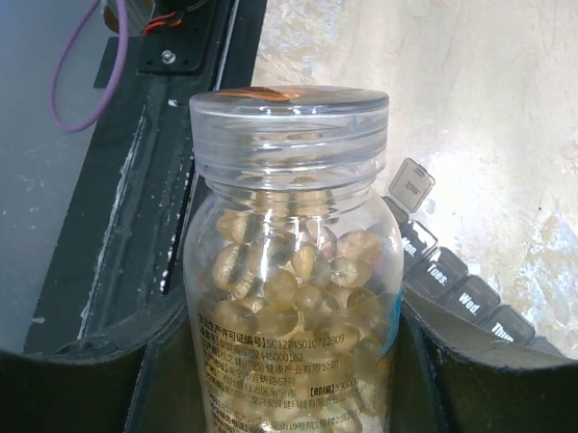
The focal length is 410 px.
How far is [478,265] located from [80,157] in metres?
0.371

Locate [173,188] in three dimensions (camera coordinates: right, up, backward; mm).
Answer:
(-105, 25, -375)

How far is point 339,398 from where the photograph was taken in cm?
8.5

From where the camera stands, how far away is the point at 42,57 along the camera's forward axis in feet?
1.501

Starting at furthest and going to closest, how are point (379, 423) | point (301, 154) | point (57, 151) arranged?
point (57, 151)
point (379, 423)
point (301, 154)

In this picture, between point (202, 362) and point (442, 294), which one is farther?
point (442, 294)

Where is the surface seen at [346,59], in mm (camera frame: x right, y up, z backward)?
(55, 150, -392)

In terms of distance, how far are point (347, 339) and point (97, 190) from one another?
35.9cm

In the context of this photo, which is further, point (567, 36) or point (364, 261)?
point (567, 36)

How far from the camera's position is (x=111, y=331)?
85 millimetres

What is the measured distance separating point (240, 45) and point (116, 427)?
1.372ft

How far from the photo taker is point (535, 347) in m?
0.258

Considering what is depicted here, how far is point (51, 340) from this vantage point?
0.340m

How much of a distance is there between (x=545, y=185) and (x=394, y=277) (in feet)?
0.949

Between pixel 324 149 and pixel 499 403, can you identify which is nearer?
pixel 499 403

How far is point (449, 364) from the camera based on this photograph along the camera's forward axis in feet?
0.222

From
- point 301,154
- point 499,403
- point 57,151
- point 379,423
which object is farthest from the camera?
point 57,151

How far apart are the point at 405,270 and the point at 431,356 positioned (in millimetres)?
221

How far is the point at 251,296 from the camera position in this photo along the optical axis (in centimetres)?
7.9

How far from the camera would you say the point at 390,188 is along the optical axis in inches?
12.25

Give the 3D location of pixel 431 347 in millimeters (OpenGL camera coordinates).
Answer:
(28, -25, -78)

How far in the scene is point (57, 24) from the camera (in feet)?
1.546
